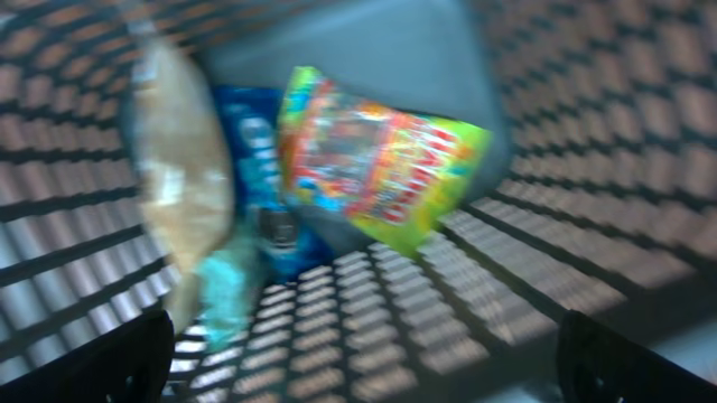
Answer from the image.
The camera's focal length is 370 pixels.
### In 3D, how far are the fingertips from the blue packet at pixel column 295, row 251?
~252mm

